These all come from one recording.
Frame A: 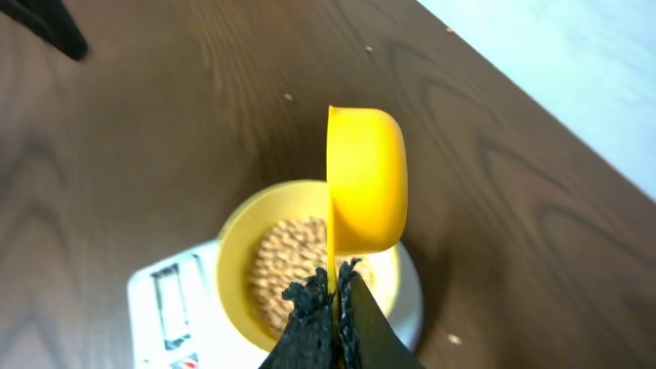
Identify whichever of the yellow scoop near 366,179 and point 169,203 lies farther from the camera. point 169,203
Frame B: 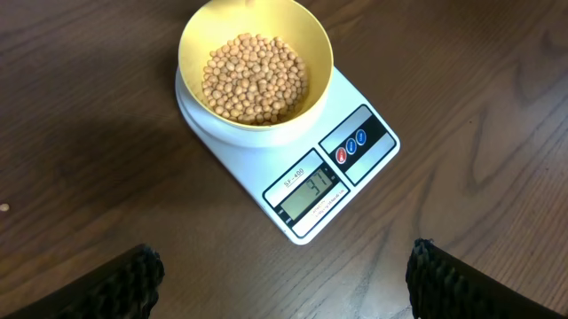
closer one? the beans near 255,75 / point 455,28 beans near 255,75
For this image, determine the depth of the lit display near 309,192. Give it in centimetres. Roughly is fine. 27
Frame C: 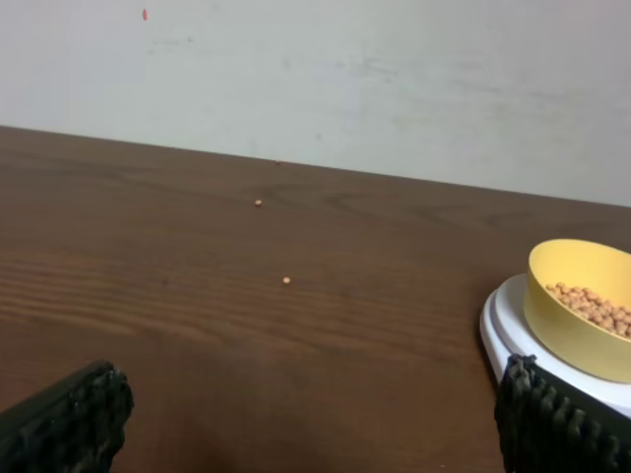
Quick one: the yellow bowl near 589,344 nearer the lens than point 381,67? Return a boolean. True
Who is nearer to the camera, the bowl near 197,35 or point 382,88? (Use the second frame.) bowl near 197,35
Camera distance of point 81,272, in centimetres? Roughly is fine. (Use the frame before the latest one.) 24
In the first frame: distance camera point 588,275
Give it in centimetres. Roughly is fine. 29
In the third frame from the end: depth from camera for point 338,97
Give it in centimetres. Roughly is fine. 42
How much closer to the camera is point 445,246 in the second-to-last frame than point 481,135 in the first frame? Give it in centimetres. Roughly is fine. 9
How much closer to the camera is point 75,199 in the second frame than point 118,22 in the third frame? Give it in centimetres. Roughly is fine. 27
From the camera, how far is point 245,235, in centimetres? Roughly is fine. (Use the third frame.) 44
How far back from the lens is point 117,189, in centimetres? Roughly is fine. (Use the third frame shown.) 48
